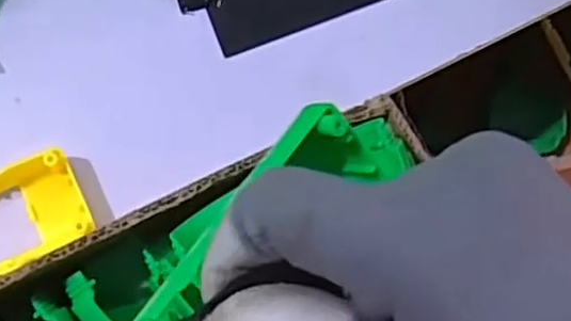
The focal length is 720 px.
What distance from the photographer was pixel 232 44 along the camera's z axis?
33.9cm

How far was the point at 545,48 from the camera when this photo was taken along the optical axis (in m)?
0.50

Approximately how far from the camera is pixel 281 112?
354 mm

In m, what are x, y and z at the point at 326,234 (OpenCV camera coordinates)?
(0.009, 0.016, 0.154)

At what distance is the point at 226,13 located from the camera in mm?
335

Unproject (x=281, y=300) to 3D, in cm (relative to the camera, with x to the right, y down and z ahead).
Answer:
(-0.1, 3.3, 17.1)

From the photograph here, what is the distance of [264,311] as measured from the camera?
171mm

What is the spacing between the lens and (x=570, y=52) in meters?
0.49

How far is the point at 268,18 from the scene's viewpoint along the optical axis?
1.122 feet

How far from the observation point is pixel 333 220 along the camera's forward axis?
154mm

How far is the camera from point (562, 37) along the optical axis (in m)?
0.49
